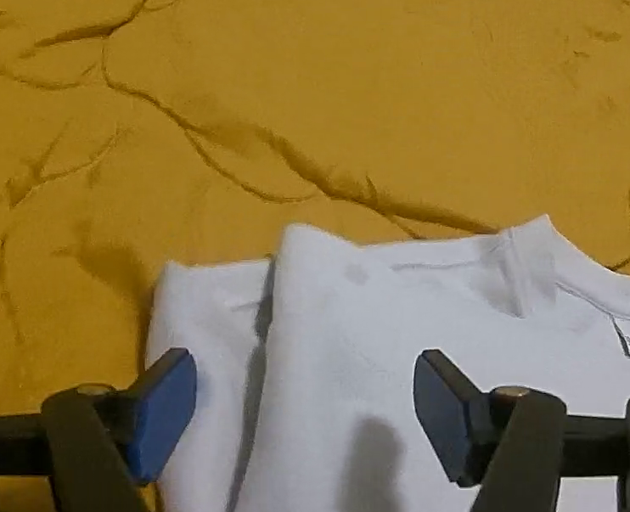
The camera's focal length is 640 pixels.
Question: What's the spatial distance between pixel (163,6) and pixel (419,501) in millimeters? Use a full sentence.
Answer: Taking depth into account, pixel (163,6) and pixel (419,501) are 202 millimetres apart.

Question: What's the spatial distance between pixel (407,228) and pixel (270,133) in millimeters? Use a full sentence.
Answer: Taking depth into account, pixel (407,228) and pixel (270,133) are 64 millimetres apart.

Question: What's the spatial distance between pixel (59,132) and pixel (607,169) in millimeters? Use a full sentence.
Answer: Taking depth into account, pixel (59,132) and pixel (607,169) are 316 millimetres apart.

Question: Need the closer of pixel (407,228) and pixel (59,132) to the camera. Use a full sentence.
Answer: Depth-wise, of pixel (407,228) and pixel (59,132), the nearer is pixel (59,132).

Question: Along the viewing direction, how far away is pixel (270,133) in millimeters? Use a full sentence.
Answer: The range from the camera to pixel (270,133) is 226 millimetres.

Question: Between pixel (419,501) and pixel (163,6), what's closest to the camera? Use a full sentence.
Answer: Between pixel (419,501) and pixel (163,6), the lens is nearest to pixel (419,501).

Question: How far is pixel (437,185) from where the picture was taken in millimeters? Use a full sentence.
Answer: Looking through the camera, pixel (437,185) is about 260 millimetres away.

Question: Depth reading at pixel (607,169) in millimeters? Use a full sentence.
Answer: From the lens, pixel (607,169) is about 361 millimetres away.

